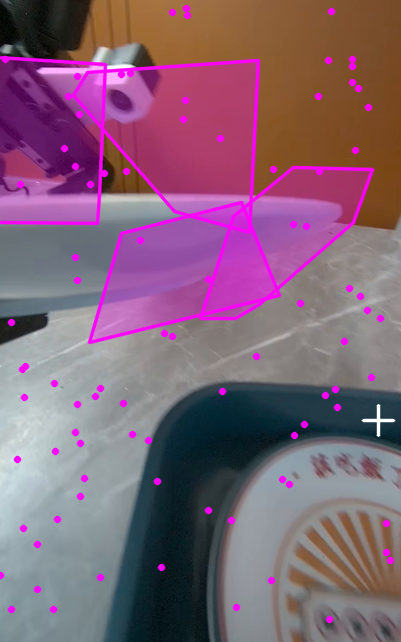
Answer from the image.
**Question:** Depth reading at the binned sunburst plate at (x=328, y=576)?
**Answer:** 17.7 cm

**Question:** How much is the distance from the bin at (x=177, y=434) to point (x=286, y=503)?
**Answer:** 7.7 cm

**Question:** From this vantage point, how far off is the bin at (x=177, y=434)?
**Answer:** 19.9 cm

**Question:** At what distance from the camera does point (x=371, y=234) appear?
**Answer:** 61.7 cm

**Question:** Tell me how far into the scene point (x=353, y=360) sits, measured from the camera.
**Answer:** 34.0 cm

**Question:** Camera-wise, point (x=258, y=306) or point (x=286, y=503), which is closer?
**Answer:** Point (x=286, y=503)

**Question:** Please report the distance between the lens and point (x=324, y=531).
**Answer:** 19.3 cm

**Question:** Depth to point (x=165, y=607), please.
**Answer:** 17.7 cm

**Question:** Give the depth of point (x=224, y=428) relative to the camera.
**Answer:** 22.9 cm

